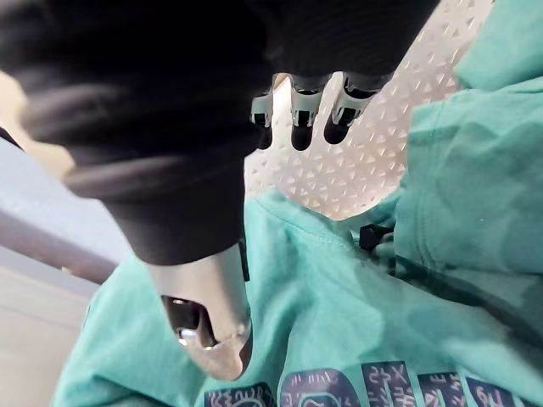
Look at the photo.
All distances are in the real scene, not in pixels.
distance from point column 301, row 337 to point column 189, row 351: 7.0 centimetres.
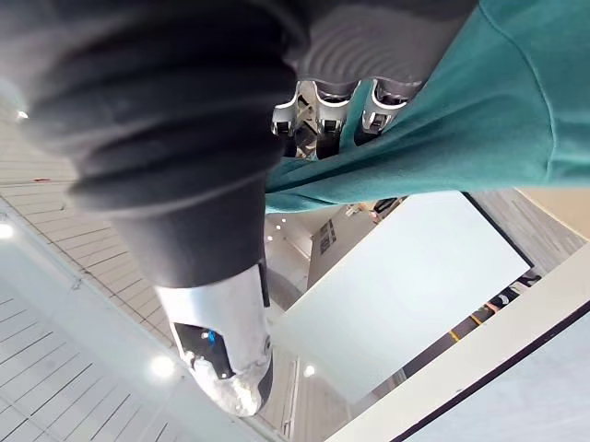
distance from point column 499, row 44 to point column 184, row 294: 16.0 centimetres.
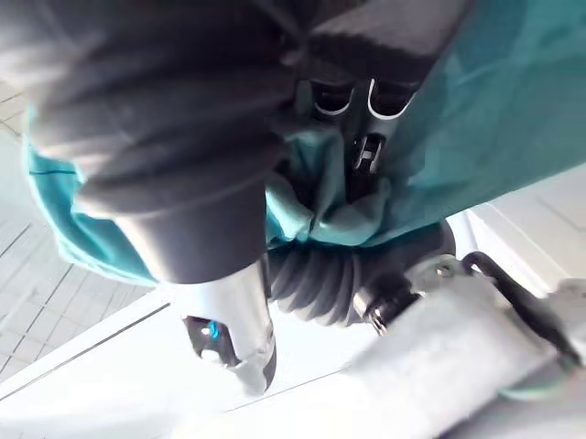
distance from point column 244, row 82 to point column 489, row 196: 15.1 centimetres.
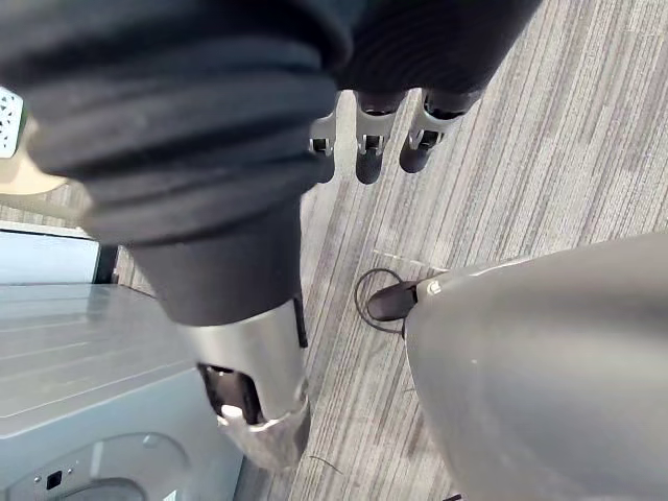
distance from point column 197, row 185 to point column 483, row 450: 16.5 centimetres.
